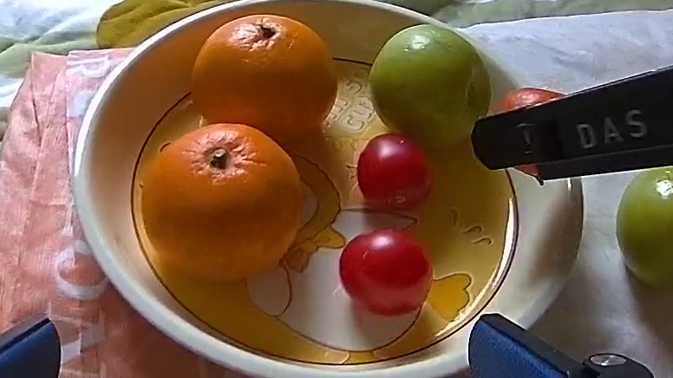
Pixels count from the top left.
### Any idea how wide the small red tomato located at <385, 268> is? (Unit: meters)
around 0.032 meters

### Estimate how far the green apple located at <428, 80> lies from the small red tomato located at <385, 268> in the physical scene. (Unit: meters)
around 0.083 meters

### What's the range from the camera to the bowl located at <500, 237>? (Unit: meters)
around 0.251 meters

